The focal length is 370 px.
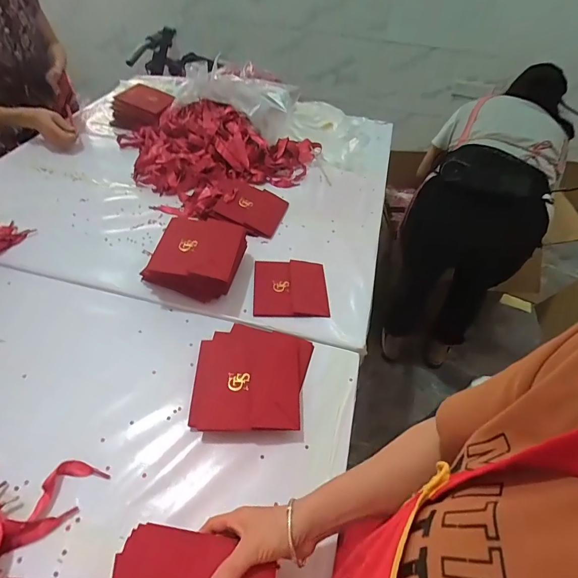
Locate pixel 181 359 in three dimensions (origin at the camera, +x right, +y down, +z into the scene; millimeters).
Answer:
(-174, 114, 606)

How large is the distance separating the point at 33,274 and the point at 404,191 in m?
1.488

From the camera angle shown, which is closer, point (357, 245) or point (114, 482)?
point (114, 482)

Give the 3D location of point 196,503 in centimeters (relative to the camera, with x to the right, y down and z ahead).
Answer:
(-11.5, 26.9, 46.7)

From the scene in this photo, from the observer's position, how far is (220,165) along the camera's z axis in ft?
3.163

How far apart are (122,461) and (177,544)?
0.538ft

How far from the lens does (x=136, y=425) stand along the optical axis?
526mm

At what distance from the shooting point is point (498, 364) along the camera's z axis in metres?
1.685

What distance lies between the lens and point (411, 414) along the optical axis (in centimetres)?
175.8

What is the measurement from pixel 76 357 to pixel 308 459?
1.302 ft

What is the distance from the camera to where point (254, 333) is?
0.632 metres

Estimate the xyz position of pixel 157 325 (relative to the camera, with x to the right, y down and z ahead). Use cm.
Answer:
(-22.8, 6.3, 64.7)

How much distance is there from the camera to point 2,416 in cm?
52.4

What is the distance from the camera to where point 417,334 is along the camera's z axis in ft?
5.276

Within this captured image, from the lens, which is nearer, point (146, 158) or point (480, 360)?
point (146, 158)

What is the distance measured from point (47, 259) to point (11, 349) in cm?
20.8

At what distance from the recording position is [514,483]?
19.5cm

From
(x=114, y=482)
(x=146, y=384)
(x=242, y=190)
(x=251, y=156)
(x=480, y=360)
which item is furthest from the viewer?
(x=480, y=360)

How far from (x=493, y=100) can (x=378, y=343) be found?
3.250ft

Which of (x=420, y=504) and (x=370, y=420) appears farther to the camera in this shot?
(x=370, y=420)

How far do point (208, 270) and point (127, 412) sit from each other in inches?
9.69

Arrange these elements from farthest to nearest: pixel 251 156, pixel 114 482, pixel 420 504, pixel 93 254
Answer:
pixel 251 156 → pixel 93 254 → pixel 114 482 → pixel 420 504

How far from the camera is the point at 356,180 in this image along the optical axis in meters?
1.038
